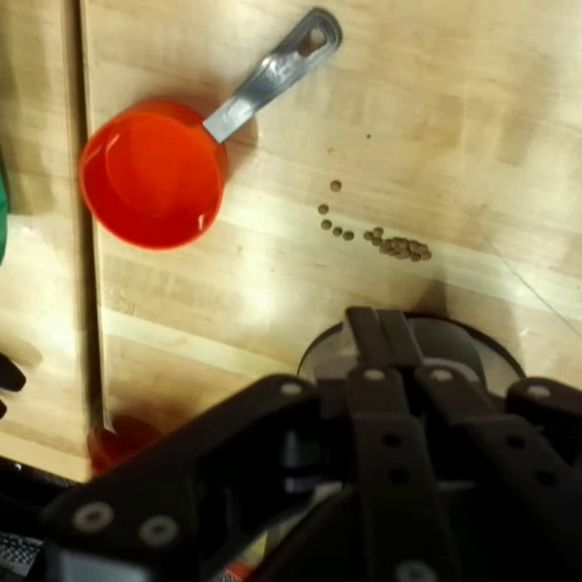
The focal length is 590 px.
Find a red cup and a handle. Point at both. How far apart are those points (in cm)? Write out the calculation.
Red cup: pixel (152, 162), depth ≈ 32.2 cm
Handle: pixel (310, 43), depth ≈ 27.3 cm
Offset across the image ≈ 9.4 cm
Depth offset = 32.2 − 27.3 = 4.9 cm
Straight-line distance = √(offset across the image² + depth offset²) = √(9.4² + 4.9²) = 10.6 cm
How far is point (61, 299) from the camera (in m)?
0.449
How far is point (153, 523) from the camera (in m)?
0.087
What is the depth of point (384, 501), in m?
0.083
